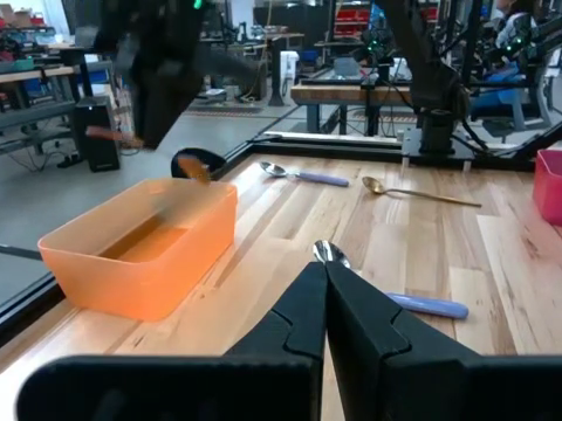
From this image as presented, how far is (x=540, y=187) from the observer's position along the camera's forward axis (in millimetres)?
501

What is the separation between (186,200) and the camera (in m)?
0.486

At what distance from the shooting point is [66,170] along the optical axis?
3.493m

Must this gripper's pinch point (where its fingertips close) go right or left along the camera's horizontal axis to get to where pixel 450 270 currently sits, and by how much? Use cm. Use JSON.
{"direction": "right", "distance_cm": 16.6}

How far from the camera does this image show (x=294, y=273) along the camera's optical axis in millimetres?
404

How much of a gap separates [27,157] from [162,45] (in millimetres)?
4252

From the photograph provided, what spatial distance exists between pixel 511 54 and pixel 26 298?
195.6cm

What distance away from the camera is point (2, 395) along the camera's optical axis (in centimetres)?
27.8

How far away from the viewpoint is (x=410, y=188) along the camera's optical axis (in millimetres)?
599

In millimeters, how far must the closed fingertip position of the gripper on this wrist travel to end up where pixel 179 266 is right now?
260

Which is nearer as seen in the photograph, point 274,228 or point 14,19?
point 274,228

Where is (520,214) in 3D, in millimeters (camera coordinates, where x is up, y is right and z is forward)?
(-6, 326, 503)

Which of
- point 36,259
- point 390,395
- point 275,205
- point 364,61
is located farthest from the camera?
point 36,259

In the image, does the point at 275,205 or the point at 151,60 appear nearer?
the point at 151,60

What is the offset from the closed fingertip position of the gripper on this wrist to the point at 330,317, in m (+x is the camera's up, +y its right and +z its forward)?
(-0.005, -0.002, -0.022)

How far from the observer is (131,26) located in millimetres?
318

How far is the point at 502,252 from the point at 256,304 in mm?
285

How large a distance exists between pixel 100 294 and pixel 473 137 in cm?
66.7

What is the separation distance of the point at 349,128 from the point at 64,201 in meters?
2.234

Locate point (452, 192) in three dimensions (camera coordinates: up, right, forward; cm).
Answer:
(2.8, 26.5, 57.8)

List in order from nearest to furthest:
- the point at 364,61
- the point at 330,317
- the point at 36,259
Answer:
1. the point at 330,317
2. the point at 364,61
3. the point at 36,259

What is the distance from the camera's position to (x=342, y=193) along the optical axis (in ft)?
1.942

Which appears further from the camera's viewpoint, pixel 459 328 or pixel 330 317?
pixel 459 328

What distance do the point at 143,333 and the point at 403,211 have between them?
369mm

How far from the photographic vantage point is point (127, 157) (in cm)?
371.6

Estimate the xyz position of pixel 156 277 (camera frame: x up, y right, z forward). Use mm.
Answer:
(-56, -104, 318)

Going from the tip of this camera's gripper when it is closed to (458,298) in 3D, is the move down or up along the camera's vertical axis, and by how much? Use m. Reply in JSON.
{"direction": "down", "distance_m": 0.064}
